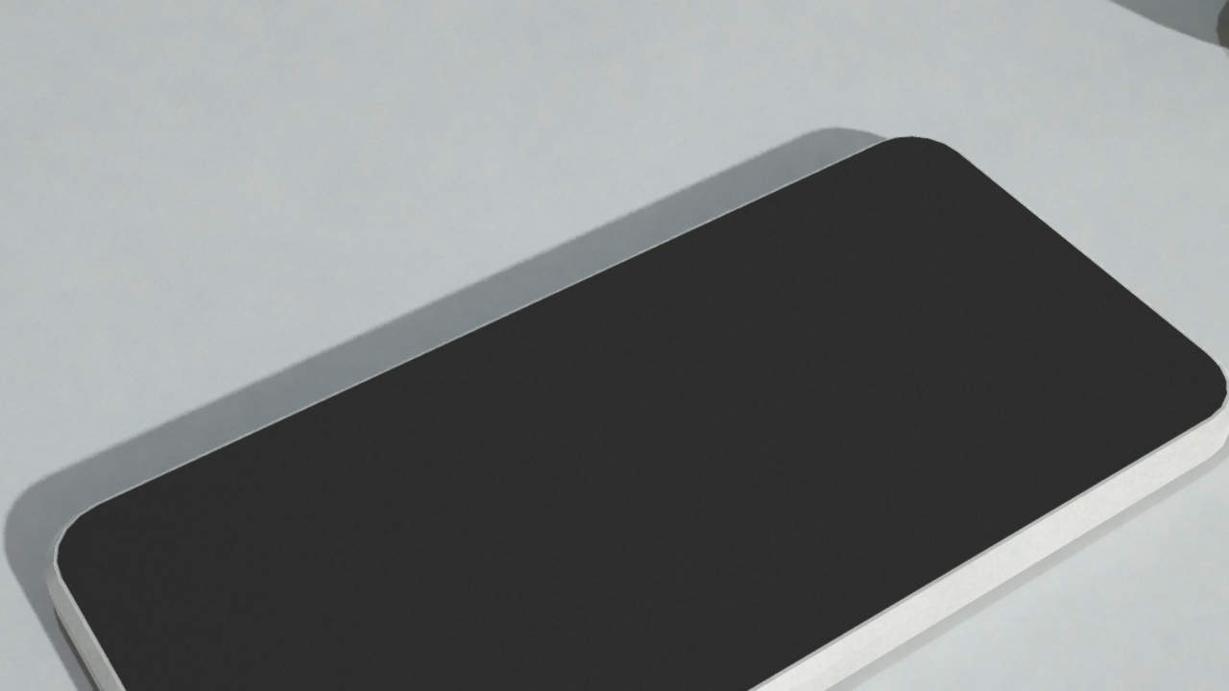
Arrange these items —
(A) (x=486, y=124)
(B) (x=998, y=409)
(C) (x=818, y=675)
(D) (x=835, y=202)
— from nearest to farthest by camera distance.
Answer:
(C) (x=818, y=675) < (B) (x=998, y=409) < (D) (x=835, y=202) < (A) (x=486, y=124)

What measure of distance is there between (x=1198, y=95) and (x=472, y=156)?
0.402ft

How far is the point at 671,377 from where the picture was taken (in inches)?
9.82

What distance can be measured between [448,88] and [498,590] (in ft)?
0.365

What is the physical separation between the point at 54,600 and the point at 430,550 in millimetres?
47

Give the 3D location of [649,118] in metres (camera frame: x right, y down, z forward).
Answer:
(0.006, -0.038, 0.301)

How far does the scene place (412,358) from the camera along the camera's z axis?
9.93 inches

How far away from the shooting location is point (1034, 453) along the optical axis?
240 mm

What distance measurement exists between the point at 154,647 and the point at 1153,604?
12.6 centimetres

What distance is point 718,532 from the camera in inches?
9.09

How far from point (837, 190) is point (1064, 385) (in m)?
0.049

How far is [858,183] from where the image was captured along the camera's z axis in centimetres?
27.8

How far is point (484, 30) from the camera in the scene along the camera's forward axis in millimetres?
318

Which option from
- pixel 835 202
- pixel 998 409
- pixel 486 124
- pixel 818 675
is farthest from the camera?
pixel 486 124

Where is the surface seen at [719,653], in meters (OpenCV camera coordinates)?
(0.013, 0.037, 0.218)

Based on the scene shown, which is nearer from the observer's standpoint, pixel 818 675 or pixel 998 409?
pixel 818 675

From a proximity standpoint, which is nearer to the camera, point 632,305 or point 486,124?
point 632,305

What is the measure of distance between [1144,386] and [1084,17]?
0.097 metres

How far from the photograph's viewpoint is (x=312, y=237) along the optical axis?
28.1 centimetres

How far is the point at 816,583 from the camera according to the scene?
22.6 cm

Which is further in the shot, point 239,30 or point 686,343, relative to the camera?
point 239,30

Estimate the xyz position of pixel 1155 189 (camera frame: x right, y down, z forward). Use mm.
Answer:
(86, -25, 289)

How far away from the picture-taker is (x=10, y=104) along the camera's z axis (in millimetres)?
304
